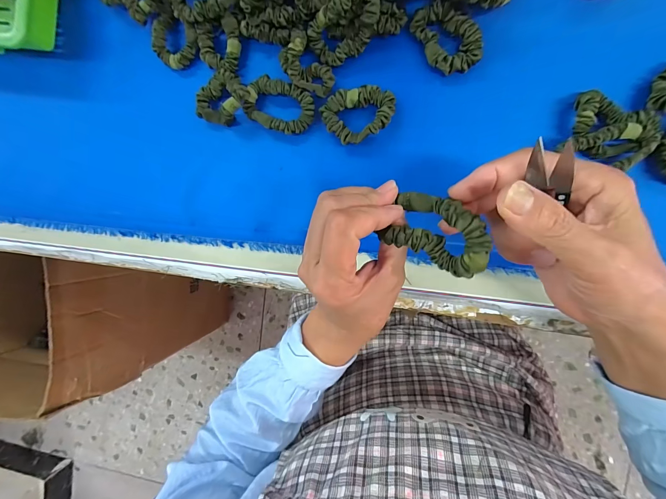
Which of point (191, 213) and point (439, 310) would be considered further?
point (191, 213)

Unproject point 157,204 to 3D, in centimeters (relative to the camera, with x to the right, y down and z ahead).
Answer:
(-20.6, -5.3, 36.5)

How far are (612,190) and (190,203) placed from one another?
367mm

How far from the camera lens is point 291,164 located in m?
0.33

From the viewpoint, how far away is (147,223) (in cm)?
36.5

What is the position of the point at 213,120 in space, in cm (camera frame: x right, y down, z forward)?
(-12.7, -13.7, 32.9)

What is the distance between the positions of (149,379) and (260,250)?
1074 mm

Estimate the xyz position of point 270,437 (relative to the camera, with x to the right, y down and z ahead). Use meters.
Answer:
(-0.056, 0.169, 0.278)

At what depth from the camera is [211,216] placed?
35.0 cm

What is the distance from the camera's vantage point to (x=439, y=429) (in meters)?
0.24

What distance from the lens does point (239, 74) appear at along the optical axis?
0.33 m

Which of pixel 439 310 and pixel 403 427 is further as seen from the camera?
pixel 439 310

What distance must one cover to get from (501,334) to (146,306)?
0.71m

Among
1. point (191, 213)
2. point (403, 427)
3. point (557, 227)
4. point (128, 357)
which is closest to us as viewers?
point (557, 227)

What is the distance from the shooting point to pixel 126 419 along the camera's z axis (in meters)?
1.13

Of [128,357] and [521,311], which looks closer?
[521,311]

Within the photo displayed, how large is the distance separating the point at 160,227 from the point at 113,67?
0.636 feet

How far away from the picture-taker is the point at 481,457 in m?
0.22

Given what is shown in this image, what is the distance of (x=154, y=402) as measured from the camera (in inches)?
44.15

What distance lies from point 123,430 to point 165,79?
1321mm

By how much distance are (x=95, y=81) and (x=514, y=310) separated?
0.53m

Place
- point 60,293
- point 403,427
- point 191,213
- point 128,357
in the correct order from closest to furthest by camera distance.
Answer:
point 403,427 < point 191,213 < point 60,293 < point 128,357

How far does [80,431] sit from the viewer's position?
1141mm
